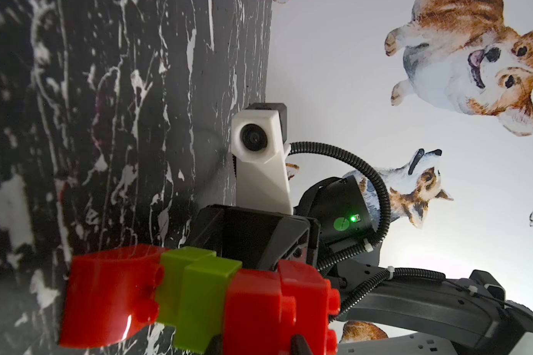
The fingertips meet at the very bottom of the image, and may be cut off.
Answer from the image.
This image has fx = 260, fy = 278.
[request] Alignment to the red brick at (255, 320), two components please: lateral and vertical.
[reply] Left: 0mm, then up: 14mm.
